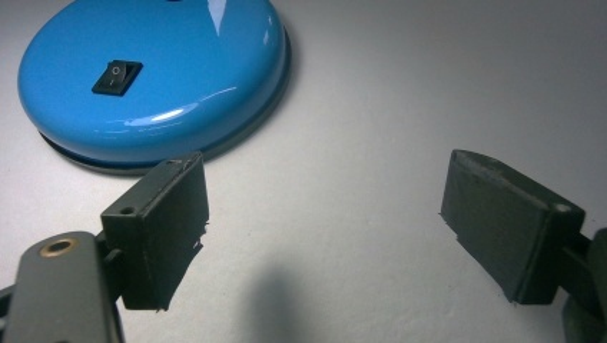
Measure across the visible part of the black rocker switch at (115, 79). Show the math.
True size ≈ 1.9 cm
Edge pixels: (106, 94), (128, 61)
Size in pixels = sqrt((128 - 106)^2 + (94 - 61)^2) = 40 px
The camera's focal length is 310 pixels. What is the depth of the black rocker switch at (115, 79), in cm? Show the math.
Distance from the camera = focal length * true size / size in pixels = 310 * 1.9 / 40 = 14.7 cm
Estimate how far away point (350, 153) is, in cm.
14.7
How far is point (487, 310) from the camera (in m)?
0.11
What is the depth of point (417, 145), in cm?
14.8
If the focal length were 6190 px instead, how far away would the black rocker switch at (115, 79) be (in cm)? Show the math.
Distance from the camera = focal length * true size / size in pixels = 6190 * 1.9 / 40 = 294.0 cm
